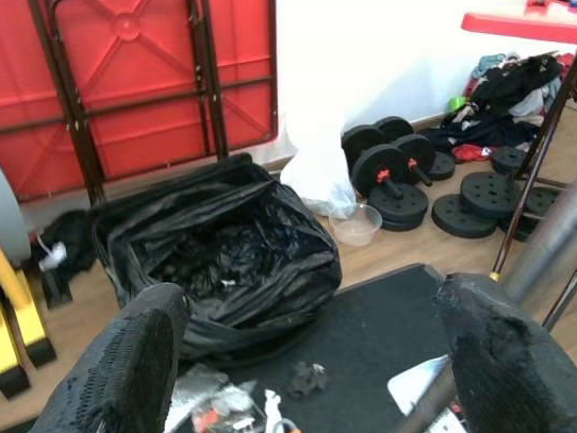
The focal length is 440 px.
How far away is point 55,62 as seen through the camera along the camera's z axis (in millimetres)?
1029

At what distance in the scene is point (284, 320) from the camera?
96.2 centimetres

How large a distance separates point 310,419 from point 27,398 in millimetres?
649

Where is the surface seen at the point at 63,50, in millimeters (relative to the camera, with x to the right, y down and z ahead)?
(-544, -401, 1039)

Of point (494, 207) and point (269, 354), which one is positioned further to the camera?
point (494, 207)

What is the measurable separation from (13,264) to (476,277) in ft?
4.141

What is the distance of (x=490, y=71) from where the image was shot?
1.829 meters

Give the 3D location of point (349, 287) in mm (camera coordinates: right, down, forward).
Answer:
(172, 201, 1205)

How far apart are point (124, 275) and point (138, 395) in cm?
88.7

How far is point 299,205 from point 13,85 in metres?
0.763

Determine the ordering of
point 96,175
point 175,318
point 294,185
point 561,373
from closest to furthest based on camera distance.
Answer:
point 561,373 → point 175,318 → point 96,175 → point 294,185

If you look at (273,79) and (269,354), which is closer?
(269,354)

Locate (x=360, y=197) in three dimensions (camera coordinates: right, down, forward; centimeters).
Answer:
(25.7, -6.8, 154.0)

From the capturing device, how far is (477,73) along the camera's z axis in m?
1.894

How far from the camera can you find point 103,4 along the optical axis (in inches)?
41.54

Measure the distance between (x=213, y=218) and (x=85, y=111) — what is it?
1.556 feet

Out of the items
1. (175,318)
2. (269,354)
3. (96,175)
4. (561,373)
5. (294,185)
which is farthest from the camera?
(294,185)

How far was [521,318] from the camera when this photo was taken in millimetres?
78

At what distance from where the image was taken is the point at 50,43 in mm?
1005

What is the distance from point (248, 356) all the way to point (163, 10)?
0.904m

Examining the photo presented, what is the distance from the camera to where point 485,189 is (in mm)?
1476

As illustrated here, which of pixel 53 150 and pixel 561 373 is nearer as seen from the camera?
pixel 561 373

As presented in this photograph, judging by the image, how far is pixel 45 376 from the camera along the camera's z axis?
40.16 inches
